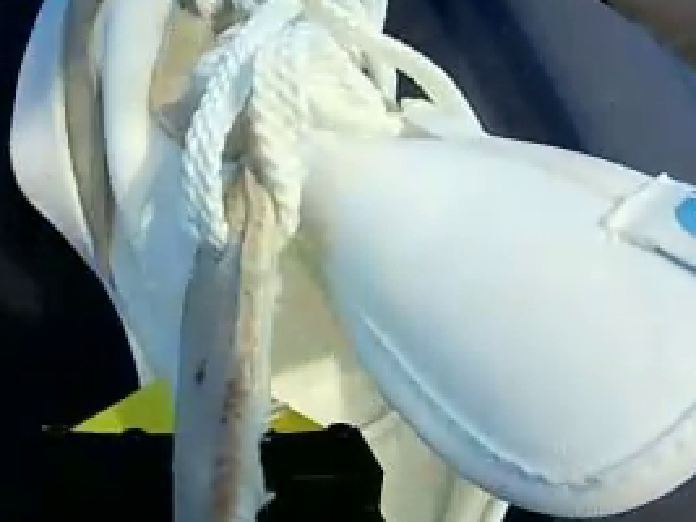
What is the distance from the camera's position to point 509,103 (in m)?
0.391

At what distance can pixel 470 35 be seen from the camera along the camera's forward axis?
390 mm

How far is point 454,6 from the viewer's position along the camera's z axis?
0.390 meters

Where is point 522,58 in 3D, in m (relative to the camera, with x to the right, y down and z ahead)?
(0.151, -0.156, 0.419)

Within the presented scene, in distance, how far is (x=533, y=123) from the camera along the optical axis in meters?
0.400

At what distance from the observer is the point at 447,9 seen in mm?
384

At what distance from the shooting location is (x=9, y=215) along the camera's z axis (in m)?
0.199

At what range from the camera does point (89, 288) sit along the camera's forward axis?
0.212 metres

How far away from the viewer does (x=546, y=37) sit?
452 millimetres
